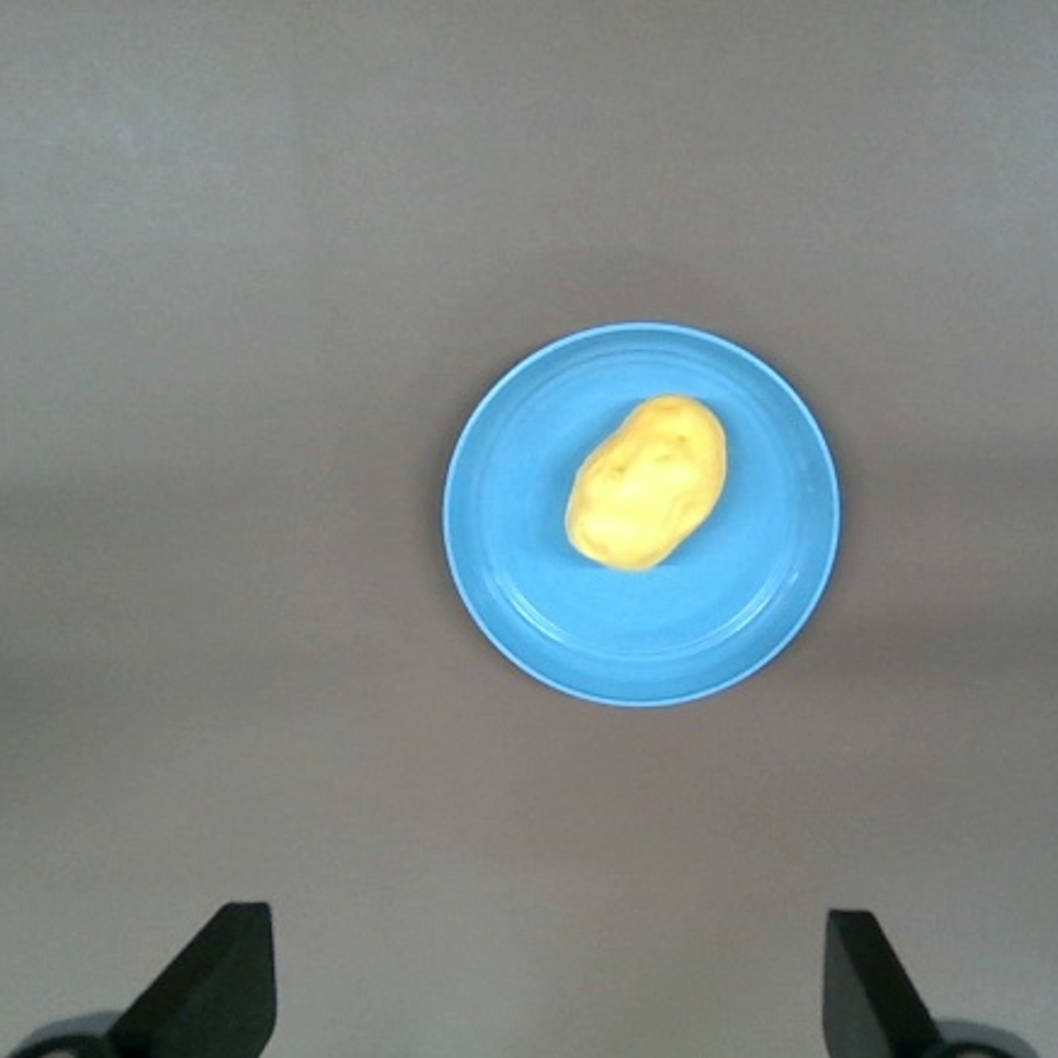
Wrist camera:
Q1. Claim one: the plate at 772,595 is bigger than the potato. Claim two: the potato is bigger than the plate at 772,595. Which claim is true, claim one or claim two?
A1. claim one

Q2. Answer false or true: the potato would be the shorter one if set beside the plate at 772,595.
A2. true

